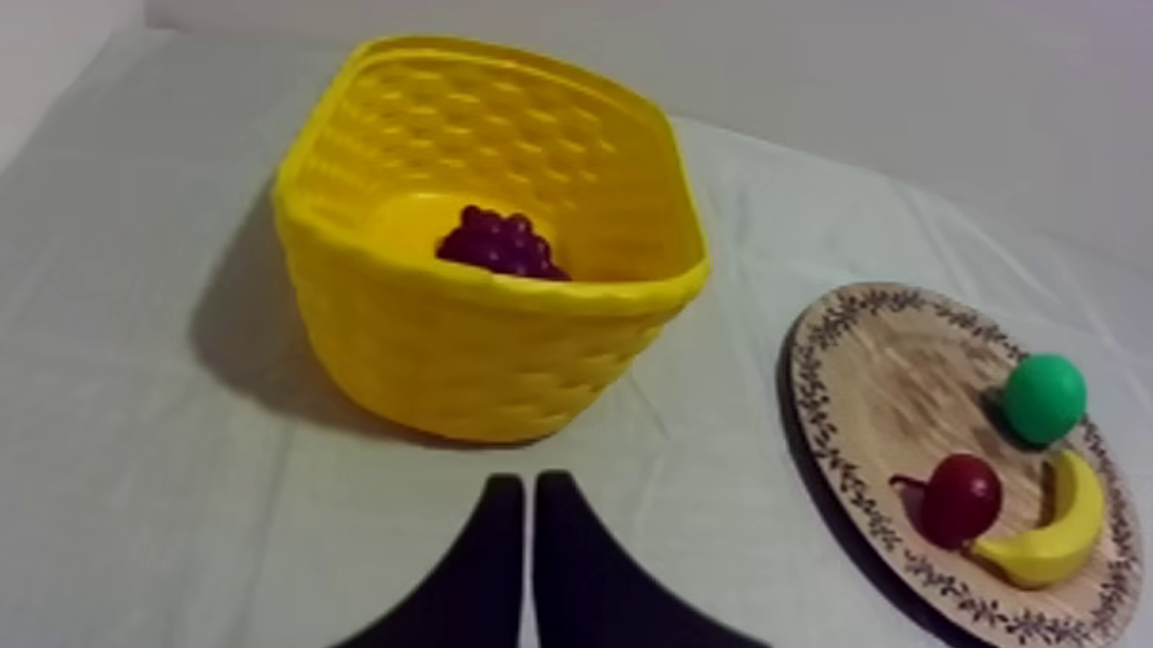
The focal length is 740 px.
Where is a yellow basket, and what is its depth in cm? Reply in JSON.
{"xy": [473, 350], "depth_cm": 29.8}
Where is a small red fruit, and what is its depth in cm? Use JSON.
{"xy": [962, 488], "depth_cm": 35.1}
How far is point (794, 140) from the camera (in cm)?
69.3
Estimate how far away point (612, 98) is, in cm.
44.3
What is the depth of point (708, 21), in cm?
61.6
